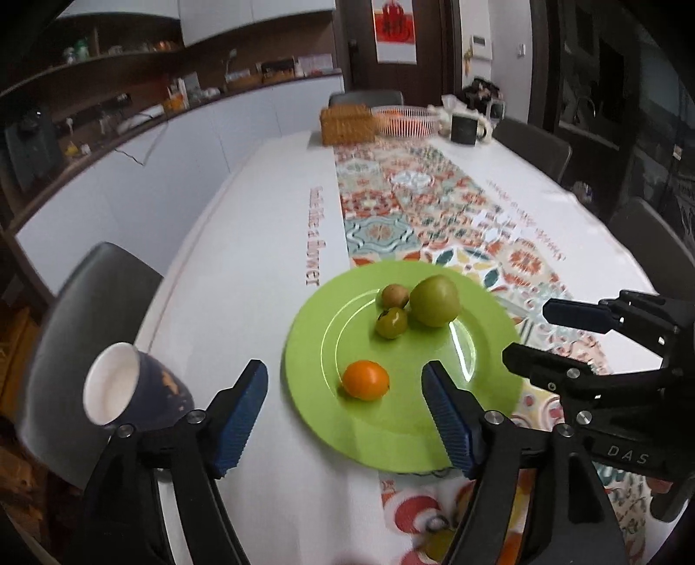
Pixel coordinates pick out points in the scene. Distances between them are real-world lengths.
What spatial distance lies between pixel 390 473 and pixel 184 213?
1377 millimetres

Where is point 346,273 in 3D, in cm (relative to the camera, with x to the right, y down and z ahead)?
(0.3, -2.4, 29.5)

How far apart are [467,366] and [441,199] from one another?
32.9 centimetres

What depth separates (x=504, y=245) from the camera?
1.124ft

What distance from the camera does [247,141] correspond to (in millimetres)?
1568

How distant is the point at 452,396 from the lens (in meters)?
0.090

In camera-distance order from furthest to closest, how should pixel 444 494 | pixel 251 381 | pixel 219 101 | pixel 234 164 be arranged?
pixel 234 164 → pixel 219 101 → pixel 444 494 → pixel 251 381

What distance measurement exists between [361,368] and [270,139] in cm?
102.3

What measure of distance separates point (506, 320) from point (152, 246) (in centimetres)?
117.3

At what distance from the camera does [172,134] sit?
3.067 ft

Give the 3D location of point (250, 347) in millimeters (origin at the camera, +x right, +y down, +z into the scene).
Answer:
(-99, 55, 265)

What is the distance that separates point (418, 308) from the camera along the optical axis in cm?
23.1

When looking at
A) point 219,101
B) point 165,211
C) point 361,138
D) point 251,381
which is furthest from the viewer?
point 219,101

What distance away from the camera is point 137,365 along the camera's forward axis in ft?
0.514

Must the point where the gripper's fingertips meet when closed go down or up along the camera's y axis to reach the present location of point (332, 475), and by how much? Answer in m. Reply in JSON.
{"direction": "down", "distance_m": 0.106}

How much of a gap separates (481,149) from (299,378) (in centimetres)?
83.9

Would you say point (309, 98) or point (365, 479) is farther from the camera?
point (309, 98)

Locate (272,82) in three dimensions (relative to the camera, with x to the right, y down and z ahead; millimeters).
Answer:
(-478, -1407, 1302)

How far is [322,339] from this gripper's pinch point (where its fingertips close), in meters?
0.119

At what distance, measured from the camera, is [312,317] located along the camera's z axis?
26.0 cm

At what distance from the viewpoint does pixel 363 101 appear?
3.322 ft

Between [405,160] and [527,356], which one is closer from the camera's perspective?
[527,356]

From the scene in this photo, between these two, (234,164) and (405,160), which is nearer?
(405,160)

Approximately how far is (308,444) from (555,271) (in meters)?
0.386

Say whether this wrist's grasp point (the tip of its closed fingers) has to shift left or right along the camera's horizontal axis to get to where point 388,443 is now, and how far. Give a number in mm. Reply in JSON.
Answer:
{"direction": "right", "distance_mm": 33}

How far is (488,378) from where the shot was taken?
204mm

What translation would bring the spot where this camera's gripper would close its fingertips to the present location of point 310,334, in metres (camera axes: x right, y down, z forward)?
(-0.032, 0.001, 0.118)
